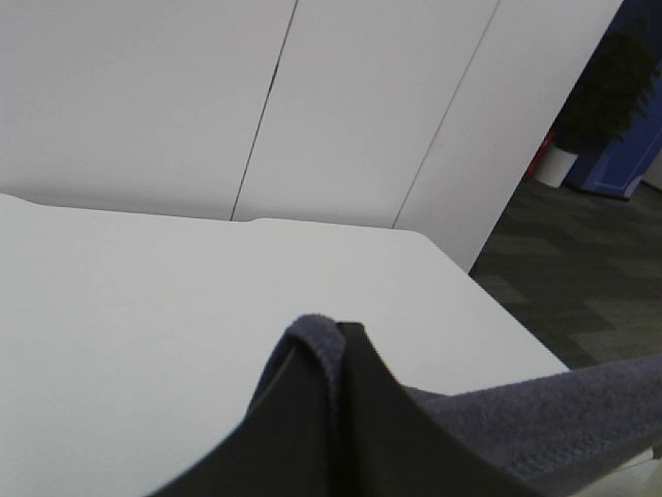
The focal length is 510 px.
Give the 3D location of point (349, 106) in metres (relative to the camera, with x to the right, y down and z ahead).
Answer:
(0.038, -0.226, 0.962)

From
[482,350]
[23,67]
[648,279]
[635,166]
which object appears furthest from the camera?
[635,166]

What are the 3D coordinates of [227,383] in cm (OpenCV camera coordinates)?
(-11.3, 17.4, 56.7)

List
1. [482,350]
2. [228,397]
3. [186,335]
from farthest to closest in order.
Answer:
[482,350] → [186,335] → [228,397]

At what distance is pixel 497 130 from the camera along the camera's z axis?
1.219 m

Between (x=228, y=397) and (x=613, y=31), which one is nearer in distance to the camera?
(x=228, y=397)

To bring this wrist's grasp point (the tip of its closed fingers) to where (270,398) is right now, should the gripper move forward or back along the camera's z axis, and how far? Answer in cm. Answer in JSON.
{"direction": "back", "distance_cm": 3.6}

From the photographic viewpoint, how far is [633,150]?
224.72 inches

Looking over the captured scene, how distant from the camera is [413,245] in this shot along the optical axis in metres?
1.065

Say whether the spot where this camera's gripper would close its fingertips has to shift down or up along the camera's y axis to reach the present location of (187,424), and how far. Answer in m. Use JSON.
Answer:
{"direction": "down", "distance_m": 0.162}

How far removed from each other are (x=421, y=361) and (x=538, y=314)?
88.10 inches

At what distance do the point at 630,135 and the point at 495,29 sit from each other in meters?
5.399

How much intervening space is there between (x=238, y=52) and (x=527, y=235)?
341.3 cm

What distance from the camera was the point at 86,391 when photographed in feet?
1.640

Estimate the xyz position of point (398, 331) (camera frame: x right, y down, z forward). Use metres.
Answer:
(0.105, 0.159, 0.767)

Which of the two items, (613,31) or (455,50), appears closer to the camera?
(455,50)

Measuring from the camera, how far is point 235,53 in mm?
810

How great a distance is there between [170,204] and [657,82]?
19.697ft

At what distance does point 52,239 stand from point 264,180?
37.9 cm

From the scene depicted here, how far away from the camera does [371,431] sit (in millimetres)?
74

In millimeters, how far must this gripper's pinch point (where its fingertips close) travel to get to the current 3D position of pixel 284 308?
615

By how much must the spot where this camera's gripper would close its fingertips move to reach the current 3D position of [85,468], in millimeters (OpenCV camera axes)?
(-205, 172, 312)

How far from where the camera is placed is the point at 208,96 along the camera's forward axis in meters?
0.825

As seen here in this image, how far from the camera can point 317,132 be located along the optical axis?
37.65 inches

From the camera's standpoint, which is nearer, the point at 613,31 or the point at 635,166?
the point at 613,31

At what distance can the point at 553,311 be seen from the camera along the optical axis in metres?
2.811
